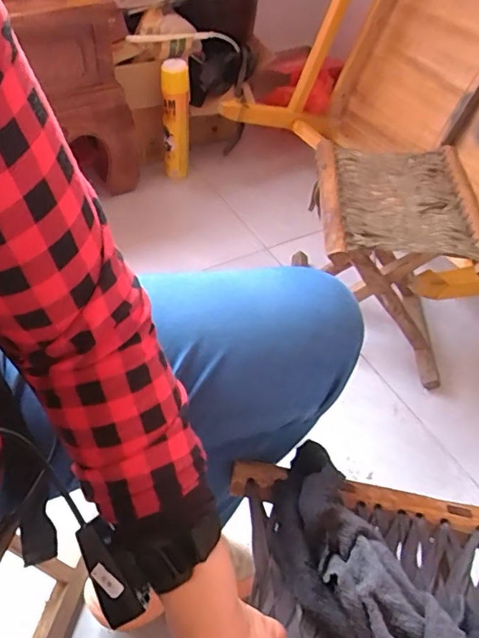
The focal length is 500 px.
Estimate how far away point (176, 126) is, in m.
1.24
